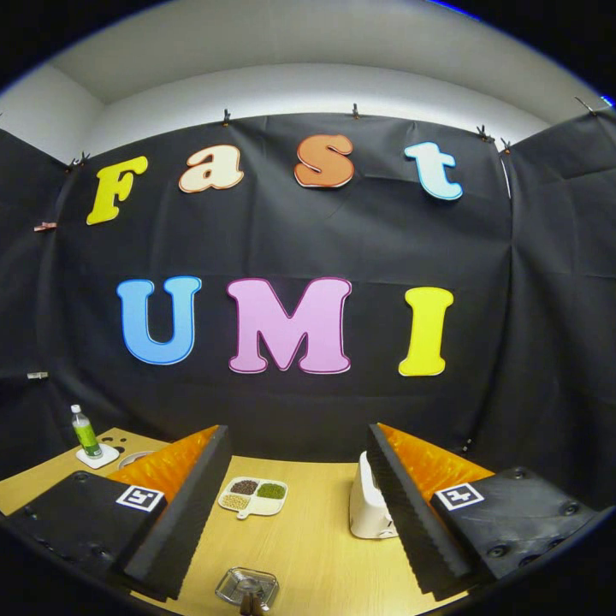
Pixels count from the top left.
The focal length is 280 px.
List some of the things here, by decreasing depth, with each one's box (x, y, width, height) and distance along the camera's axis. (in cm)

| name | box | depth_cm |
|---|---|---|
| yellow letter F | [86, 156, 62, 69] | 84.2 |
| blue letter U | [116, 276, 86, 89] | 84.1 |
| cream letter A | [179, 145, 65, 48] | 83.8 |
| purple letter M | [228, 277, 124, 97] | 82.2 |
| yellow letter I | [399, 287, 54, 89] | 82.2 |
| green bottle | [71, 405, 31, 54] | 58.4 |
| white divided tray | [217, 477, 72, 42] | 51.5 |
| white toaster | [349, 452, 49, 87] | 36.2 |

